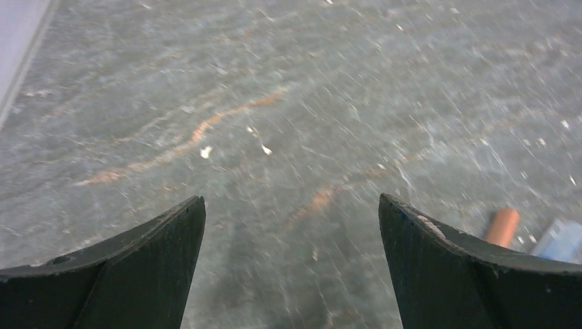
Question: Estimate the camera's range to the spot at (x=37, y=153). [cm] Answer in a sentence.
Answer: In camera coordinates, the spot at (x=37, y=153) has a depth of 24.0 cm.

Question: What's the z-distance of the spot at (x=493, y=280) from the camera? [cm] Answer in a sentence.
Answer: The camera's distance to the spot at (x=493, y=280) comes out to 6.3 cm.

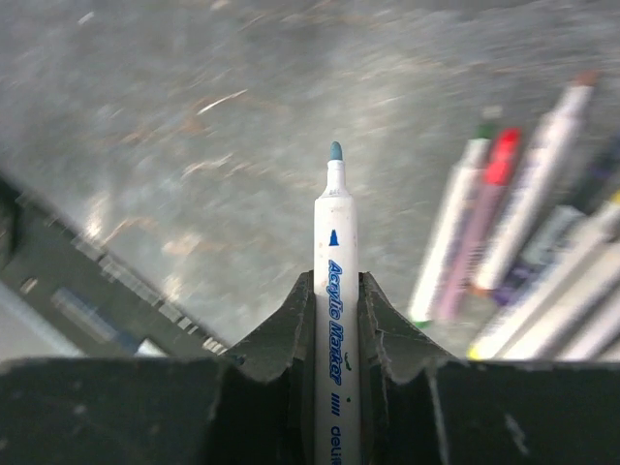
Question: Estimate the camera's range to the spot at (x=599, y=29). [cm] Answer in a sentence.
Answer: In camera coordinates, the spot at (x=599, y=29) has a depth of 16.2 cm.

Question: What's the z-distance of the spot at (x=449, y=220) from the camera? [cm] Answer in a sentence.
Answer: The camera's distance to the spot at (x=449, y=220) comes out to 20.4 cm.

